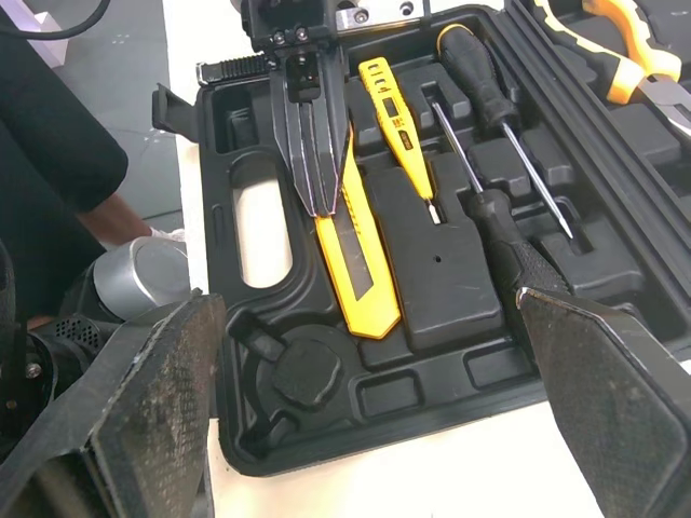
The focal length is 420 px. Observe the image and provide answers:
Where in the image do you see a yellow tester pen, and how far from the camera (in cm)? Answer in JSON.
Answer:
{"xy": [394, 113], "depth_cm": 23.3}

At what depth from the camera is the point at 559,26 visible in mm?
231

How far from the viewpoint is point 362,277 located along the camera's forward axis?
0.631 ft

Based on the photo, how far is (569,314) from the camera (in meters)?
0.08

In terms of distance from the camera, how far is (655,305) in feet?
0.53

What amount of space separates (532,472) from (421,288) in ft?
0.26

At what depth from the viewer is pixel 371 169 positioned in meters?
0.23

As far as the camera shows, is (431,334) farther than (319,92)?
No

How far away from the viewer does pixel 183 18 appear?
35.8 centimetres

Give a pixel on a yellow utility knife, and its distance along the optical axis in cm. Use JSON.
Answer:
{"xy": [362, 260], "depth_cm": 19.6}

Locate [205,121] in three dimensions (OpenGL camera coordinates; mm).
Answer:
(-80, 83, -248)

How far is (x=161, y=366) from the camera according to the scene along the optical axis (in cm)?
6.5

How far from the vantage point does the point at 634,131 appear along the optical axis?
0.19m

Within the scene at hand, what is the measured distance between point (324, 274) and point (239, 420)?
0.07m

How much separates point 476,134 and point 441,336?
0.12 metres

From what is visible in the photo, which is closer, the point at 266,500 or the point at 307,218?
the point at 266,500

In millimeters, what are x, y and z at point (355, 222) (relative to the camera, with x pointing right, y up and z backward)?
(6, 19, -203)

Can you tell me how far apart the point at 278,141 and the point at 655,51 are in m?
0.19
